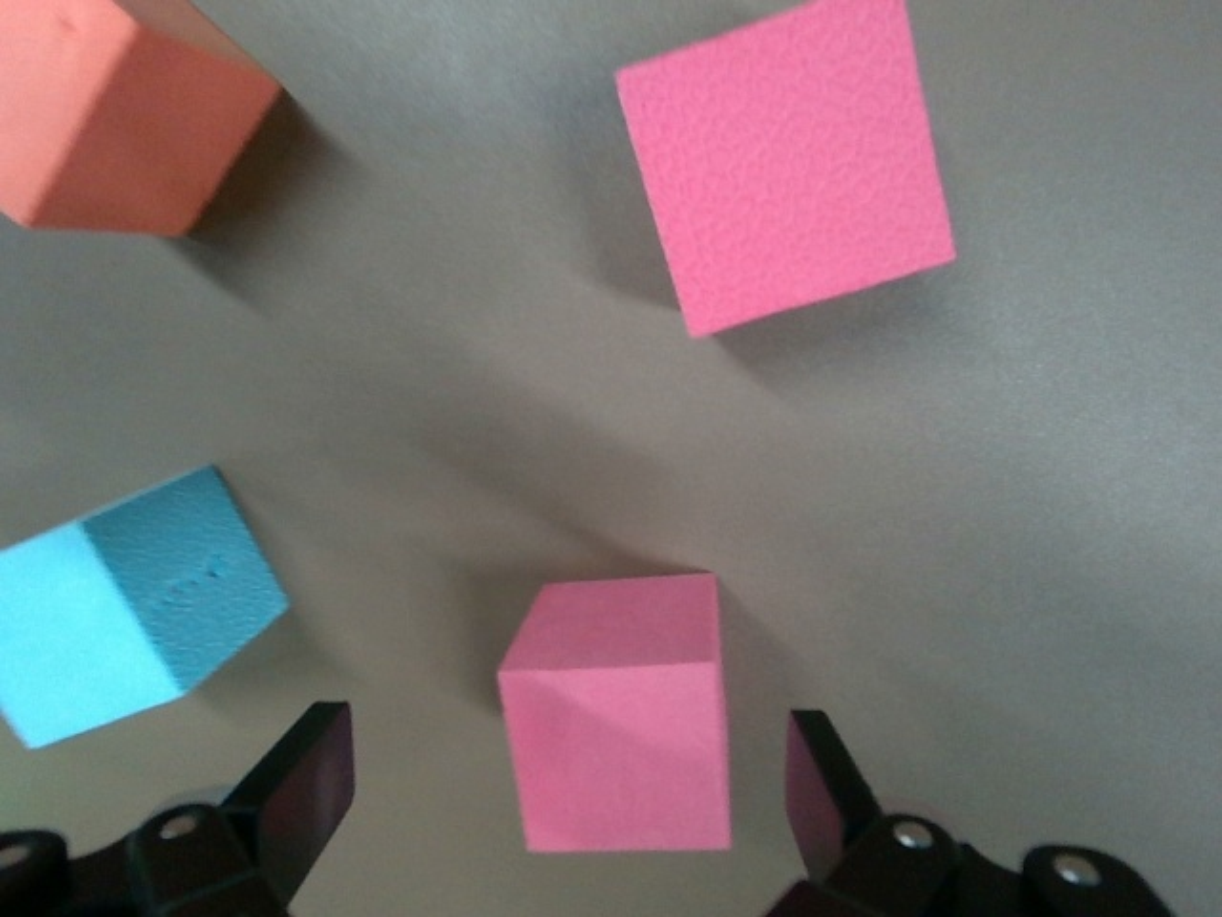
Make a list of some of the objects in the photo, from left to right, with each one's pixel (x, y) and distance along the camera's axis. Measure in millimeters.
- pink cube: [117, 115], 179 mm
- blue cube: [121, 610], 209 mm
- pink cube: [611, 692], 198 mm
- pink cube: [787, 161], 157 mm

